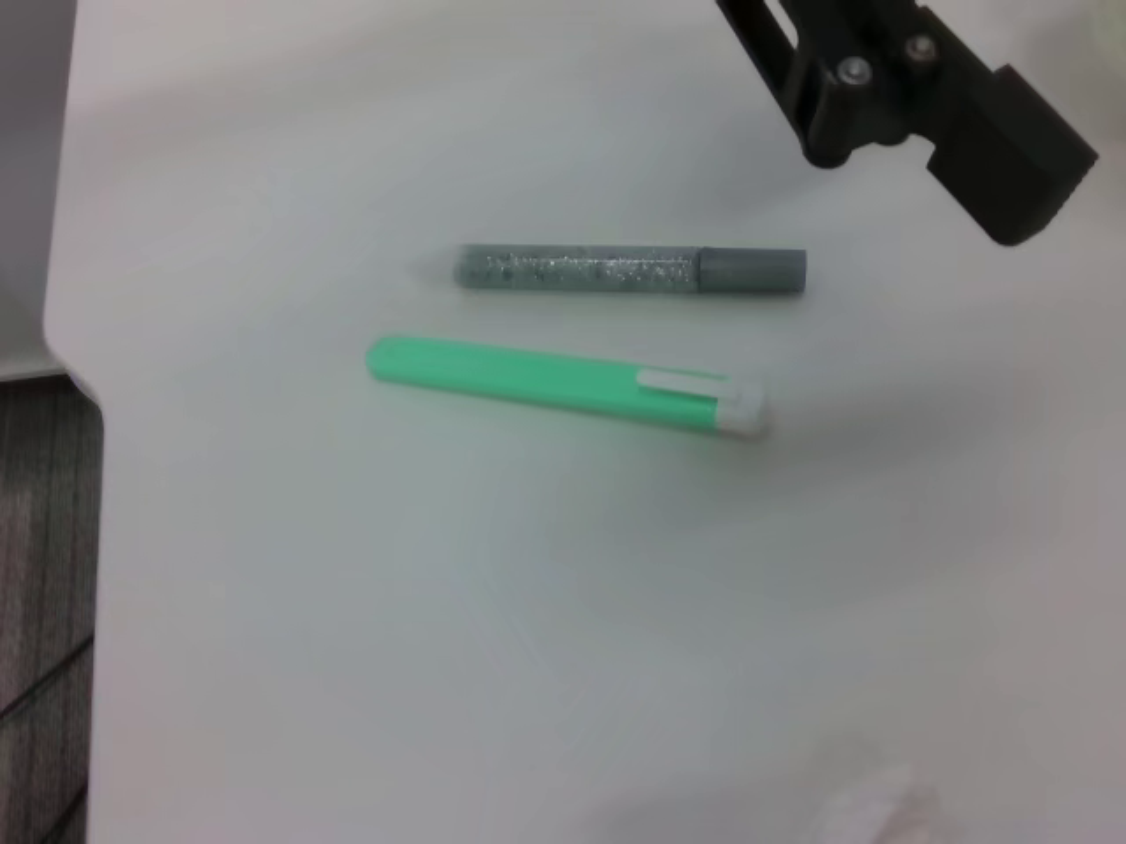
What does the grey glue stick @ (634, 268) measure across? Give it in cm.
1.5 cm
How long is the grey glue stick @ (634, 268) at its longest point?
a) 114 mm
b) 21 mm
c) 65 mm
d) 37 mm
a) 114 mm
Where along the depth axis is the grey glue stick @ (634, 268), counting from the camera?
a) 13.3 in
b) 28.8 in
a) 13.3 in
